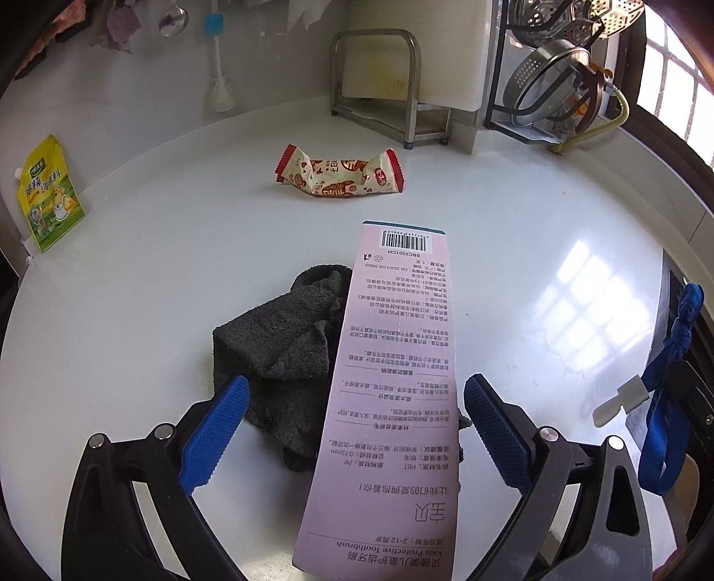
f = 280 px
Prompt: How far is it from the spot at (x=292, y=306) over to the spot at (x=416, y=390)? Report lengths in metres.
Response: approximately 0.071 m

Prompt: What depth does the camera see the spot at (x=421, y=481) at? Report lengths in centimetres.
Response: approximately 8.0 cm

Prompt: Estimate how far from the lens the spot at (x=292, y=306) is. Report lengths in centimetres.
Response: approximately 13.4 cm

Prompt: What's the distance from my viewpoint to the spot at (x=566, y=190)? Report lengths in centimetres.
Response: approximately 29.9 cm

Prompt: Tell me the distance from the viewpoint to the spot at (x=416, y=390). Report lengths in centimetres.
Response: approximately 10.9 cm

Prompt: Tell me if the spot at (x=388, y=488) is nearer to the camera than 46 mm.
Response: no

